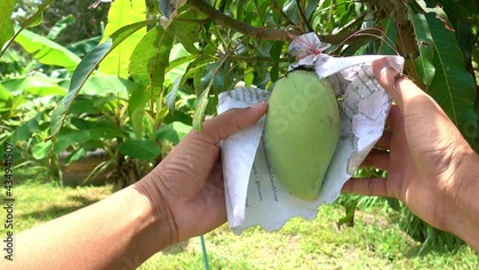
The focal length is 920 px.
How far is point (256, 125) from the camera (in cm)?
94.6
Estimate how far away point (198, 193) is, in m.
0.979
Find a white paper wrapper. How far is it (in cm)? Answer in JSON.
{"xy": [350, 152], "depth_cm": 92.1}
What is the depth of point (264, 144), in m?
0.945
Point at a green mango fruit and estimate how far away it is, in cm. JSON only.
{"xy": [302, 132], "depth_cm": 88.6}
